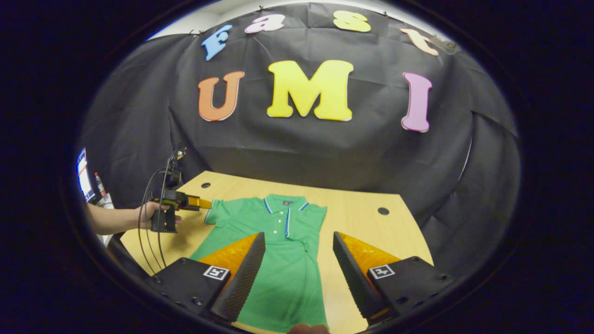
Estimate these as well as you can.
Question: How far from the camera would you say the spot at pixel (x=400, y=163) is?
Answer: approximately 55.3 centimeters

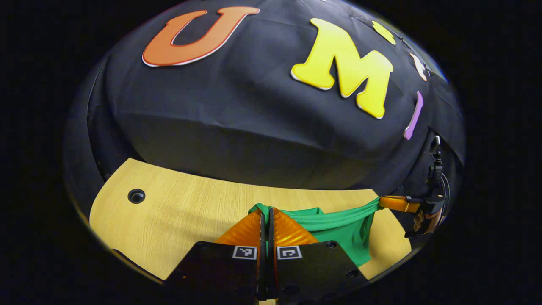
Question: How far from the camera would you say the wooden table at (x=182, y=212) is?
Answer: approximately 22.6 centimeters

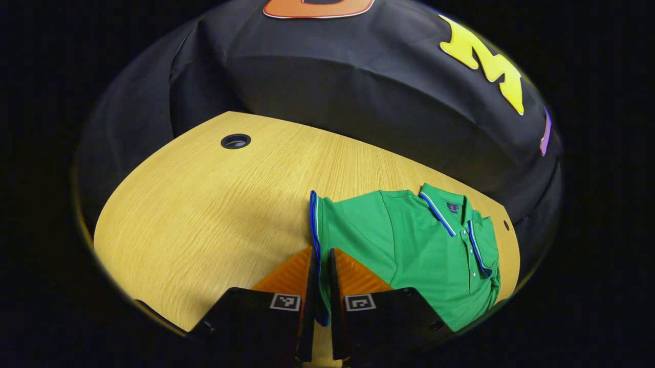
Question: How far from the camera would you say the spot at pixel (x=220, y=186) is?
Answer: approximately 16.2 centimeters

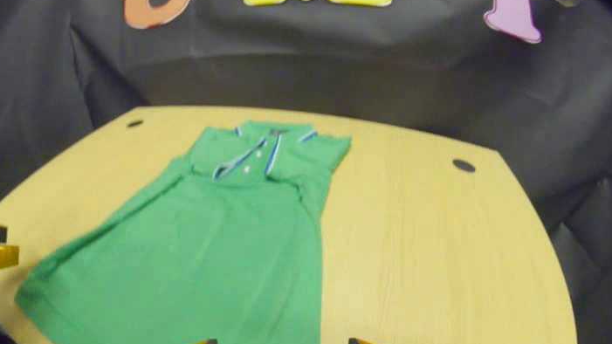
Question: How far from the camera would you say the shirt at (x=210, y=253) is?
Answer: approximately 30.0 centimeters

